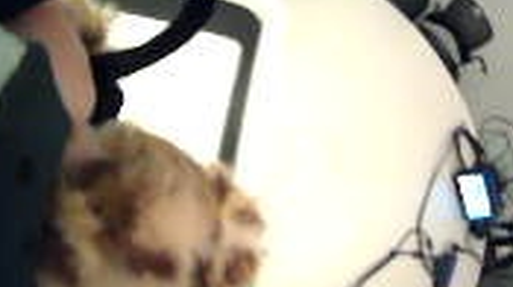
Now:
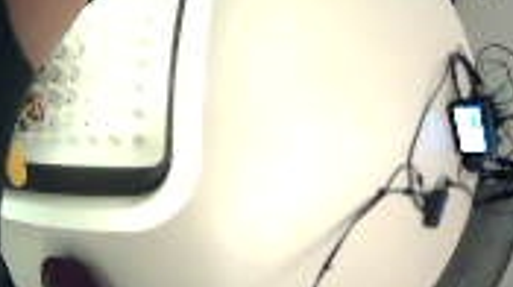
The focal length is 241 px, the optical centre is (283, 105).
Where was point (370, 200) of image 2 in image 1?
[382, 260]
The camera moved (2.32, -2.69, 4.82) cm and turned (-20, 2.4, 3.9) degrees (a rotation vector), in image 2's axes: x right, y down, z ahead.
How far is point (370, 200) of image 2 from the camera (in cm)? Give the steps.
Same point in image 1: (382, 260)
Lens distortion: too large to triangulate
Depth ≈ 29.7 cm
